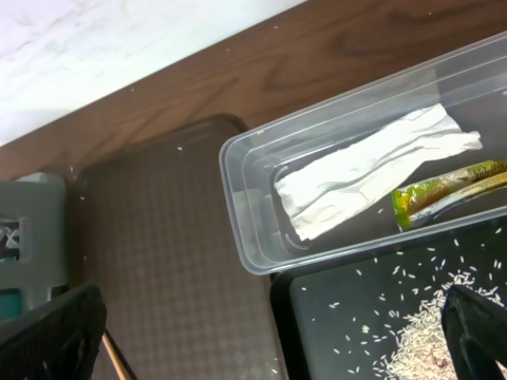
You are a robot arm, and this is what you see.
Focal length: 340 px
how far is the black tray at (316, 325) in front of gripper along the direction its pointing 206 mm
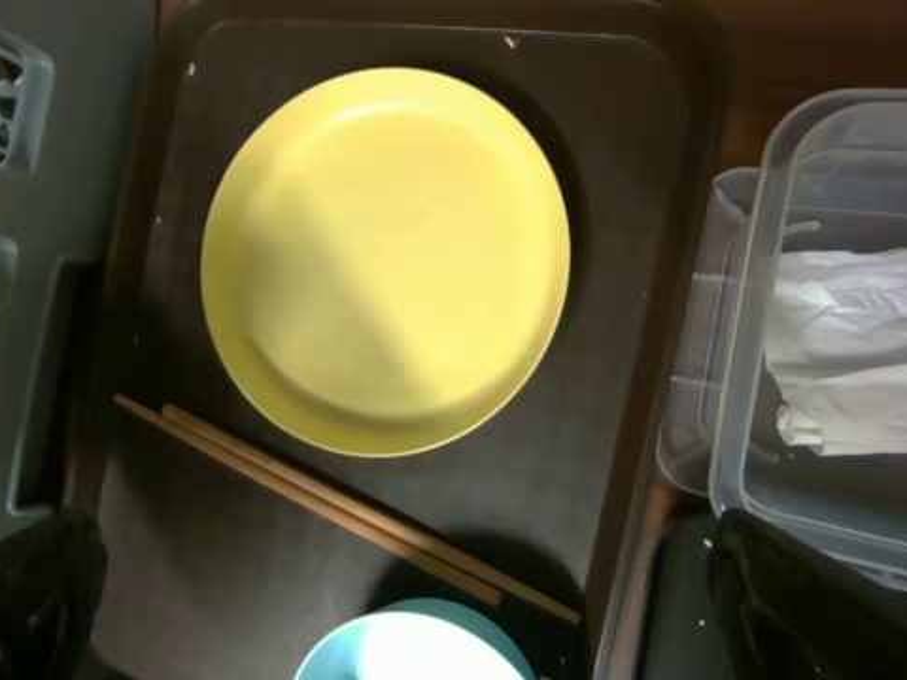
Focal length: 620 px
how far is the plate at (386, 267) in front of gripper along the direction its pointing 224 mm
